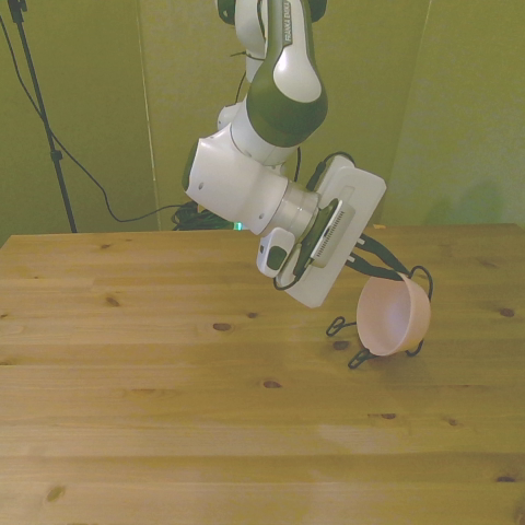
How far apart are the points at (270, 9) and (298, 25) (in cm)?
4.4
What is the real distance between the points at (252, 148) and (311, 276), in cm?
18.9
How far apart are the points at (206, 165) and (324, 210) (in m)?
0.169
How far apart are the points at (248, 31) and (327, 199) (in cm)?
29.0
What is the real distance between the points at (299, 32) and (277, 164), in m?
0.166
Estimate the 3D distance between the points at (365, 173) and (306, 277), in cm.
15.6
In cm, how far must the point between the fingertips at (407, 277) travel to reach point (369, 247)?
7.6
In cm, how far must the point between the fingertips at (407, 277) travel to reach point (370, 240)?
8.2
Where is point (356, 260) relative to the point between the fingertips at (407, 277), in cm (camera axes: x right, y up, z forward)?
-7.8, 2.3, -1.5
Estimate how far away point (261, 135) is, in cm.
53.2
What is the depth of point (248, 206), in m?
0.553
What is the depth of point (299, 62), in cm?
51.6
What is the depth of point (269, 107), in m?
0.500
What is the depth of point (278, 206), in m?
0.558
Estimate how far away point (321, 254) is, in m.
0.586
